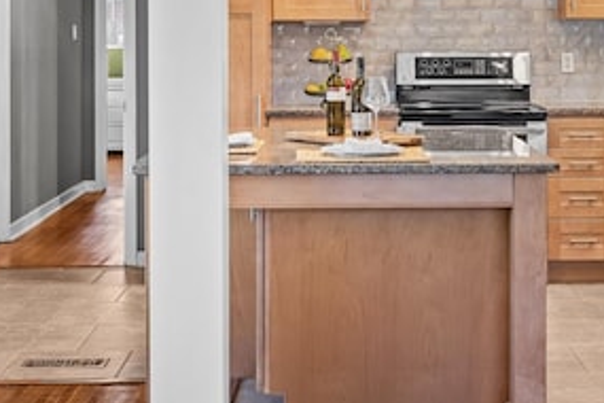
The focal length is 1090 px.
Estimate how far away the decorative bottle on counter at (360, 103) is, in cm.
407.4
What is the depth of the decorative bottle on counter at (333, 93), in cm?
429.7
